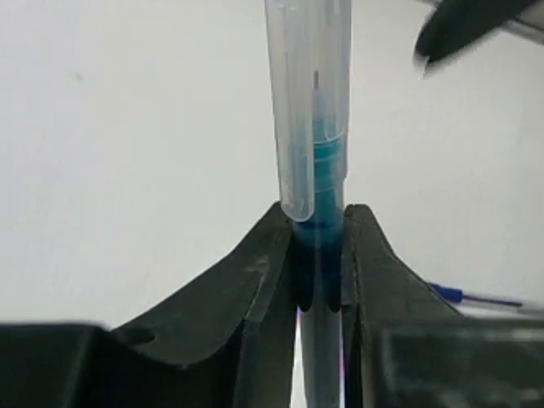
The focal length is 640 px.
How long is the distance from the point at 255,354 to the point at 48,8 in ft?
1.994

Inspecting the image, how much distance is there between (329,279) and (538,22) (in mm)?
752

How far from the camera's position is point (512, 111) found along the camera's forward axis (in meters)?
0.612

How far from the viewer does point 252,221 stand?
19.82 inches

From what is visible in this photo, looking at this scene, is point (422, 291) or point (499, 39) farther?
point (499, 39)

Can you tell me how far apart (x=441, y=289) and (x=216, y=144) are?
218mm

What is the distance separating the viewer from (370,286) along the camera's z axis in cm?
9.3

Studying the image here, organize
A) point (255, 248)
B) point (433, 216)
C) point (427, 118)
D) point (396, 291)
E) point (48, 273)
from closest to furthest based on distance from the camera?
1. point (396, 291)
2. point (255, 248)
3. point (48, 273)
4. point (433, 216)
5. point (427, 118)

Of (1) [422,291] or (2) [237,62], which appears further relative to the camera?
(2) [237,62]

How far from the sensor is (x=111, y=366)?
0.136 feet

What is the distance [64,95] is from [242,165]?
0.164m

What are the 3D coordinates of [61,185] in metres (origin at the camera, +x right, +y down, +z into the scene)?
(-0.157, -0.015, 0.502)

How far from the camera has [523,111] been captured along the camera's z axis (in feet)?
2.014

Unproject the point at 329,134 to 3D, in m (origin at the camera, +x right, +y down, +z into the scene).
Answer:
(0.009, -0.011, 0.101)

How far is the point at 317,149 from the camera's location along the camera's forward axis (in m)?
0.103

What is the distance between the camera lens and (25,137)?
20.60 inches

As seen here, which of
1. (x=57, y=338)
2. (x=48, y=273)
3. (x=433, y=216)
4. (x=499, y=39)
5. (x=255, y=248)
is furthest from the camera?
(x=499, y=39)

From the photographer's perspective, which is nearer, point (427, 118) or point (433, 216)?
point (433, 216)

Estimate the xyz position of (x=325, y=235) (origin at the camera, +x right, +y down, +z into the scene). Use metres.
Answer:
(0.010, 0.006, 0.121)

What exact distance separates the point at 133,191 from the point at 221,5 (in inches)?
9.61

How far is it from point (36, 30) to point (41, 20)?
0.014 m

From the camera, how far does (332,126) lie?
10.0cm

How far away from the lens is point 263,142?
549 millimetres
